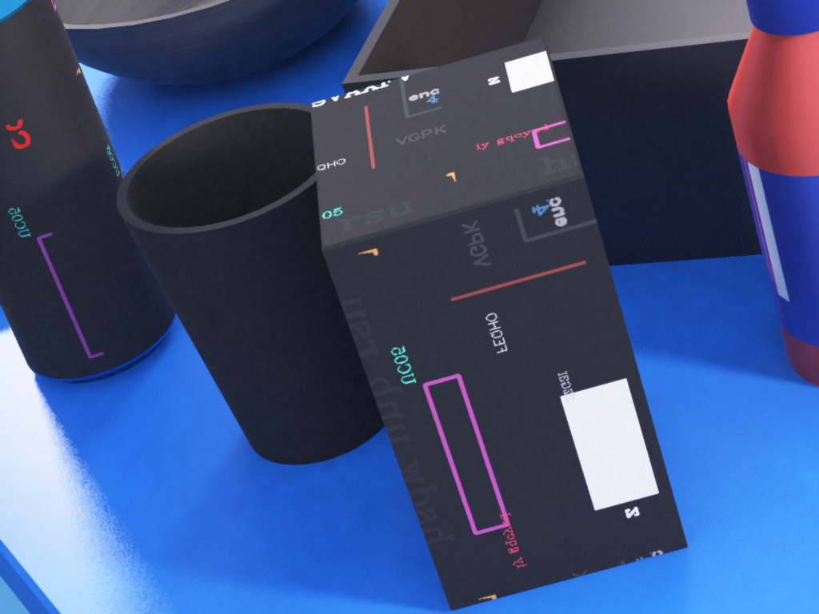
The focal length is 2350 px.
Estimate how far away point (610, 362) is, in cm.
58.2
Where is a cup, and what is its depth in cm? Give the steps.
Location: (254, 277)
Edges: (204, 119), (285, 463)
Span in the image = sqrt((285 - 204)^2 + (463 - 119)^2) = 353 px
Physical span: about 10.4 cm
Distance from the camera = focal length * physical span / span in the image = 2350 * 10.4 / 353 = 69.2 cm
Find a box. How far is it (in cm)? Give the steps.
Location: (491, 324)
Edges: (414, 74), (557, 582)
Span in the image = sqrt((557 - 414)^2 + (582 - 74)^2) = 528 px
Physical span: about 13.9 cm
Distance from the camera = focal length * physical span / span in the image = 2350 * 13.9 / 528 = 61.9 cm
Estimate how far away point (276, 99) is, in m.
0.90
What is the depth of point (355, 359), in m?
0.68
